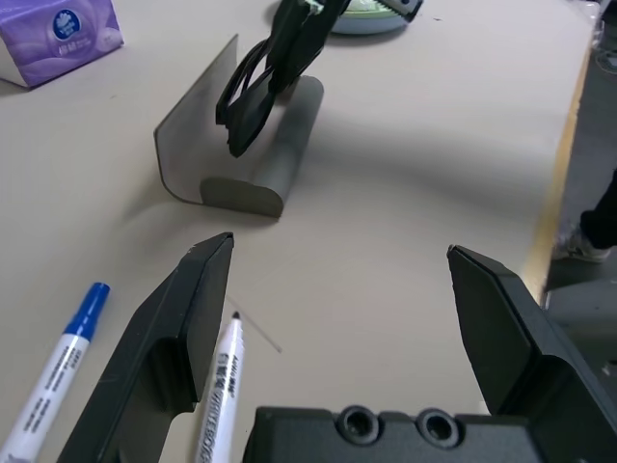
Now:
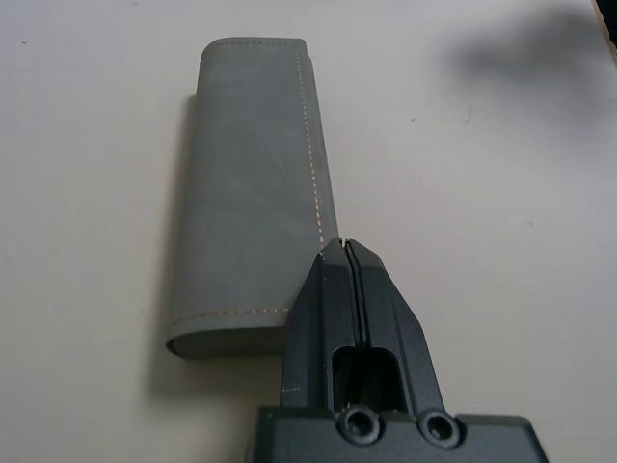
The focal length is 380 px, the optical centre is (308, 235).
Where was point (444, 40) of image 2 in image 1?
[435, 89]
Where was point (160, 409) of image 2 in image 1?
[184, 220]
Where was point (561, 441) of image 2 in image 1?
[376, 286]
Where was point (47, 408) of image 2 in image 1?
[141, 208]
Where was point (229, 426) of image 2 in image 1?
[211, 234]
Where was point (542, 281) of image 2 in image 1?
[415, 222]
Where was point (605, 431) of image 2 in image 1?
[405, 290]
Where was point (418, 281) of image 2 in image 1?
[336, 205]
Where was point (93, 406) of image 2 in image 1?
[158, 212]
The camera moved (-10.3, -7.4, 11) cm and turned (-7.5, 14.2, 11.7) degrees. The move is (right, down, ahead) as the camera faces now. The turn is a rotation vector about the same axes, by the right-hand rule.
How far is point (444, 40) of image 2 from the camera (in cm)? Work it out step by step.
Match in image 1: (435, 89)
Lens distortion: small
Corrected for the turn = (435, 89) rotated by (7.5, -14.2, -11.7) degrees = (304, 22)
Disparity in x = 304 − 444 = -140 px
Pixels from centre = 304 − 308 = -4 px
Depth = (focal length × move right − pixels from centre × move ahead) ÷ disparity = (380 × (-10.3) − (-4) × 11) ÷ (-140) = (-3914 − (-44)) ÷ (-140) = -3870 ÷ (-140) = 27.6 cm
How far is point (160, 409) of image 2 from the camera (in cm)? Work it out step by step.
Match in image 1: (184, 220)
Lens distortion: small
Corrected for the turn = (184, 220) rotated by (7.5, -14.2, -11.7) degrees = (61, 204)
Disparity in y = 204 − 409 = -205 px
Pixels from centre = 204 − 235 = -31 px
Depth = (focal length × move down − pixels from centre × move ahead) ÷ disparity = (380 × (-7.4) − (-31) × 11) ÷ (-205) = (-2812 − (-341)) ÷ (-205) = -2471 ÷ (-205) = 12.1 cm
